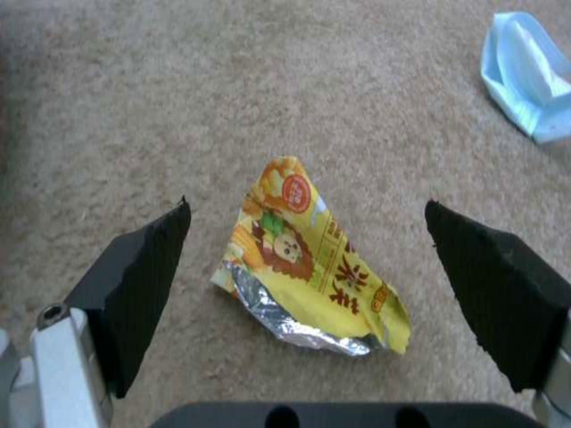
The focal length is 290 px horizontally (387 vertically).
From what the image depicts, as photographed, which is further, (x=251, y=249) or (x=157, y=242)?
(x=251, y=249)

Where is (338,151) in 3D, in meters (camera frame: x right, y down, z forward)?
(0.043, -0.039, 0.239)

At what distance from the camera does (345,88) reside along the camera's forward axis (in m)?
0.278

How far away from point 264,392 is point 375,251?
0.338ft

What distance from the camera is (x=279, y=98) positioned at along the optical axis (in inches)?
10.16

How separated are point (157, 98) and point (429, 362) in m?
0.248

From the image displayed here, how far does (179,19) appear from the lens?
292 mm

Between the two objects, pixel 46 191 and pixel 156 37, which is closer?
pixel 46 191

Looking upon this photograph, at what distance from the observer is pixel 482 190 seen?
0.796 ft

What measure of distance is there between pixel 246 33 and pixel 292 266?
21.6cm

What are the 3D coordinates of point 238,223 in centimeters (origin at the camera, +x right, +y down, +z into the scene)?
(-2.9, 0.4, 17.2)

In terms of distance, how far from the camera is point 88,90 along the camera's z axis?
0.759ft

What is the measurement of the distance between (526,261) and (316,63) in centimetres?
24.6

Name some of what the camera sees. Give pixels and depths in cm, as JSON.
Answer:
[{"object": "yellow wrapper", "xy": [309, 262], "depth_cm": 16.7}]

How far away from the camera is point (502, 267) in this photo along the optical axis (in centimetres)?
8.5

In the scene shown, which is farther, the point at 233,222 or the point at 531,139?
the point at 531,139

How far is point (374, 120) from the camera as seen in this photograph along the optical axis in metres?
0.263

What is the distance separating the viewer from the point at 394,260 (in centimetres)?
20.2
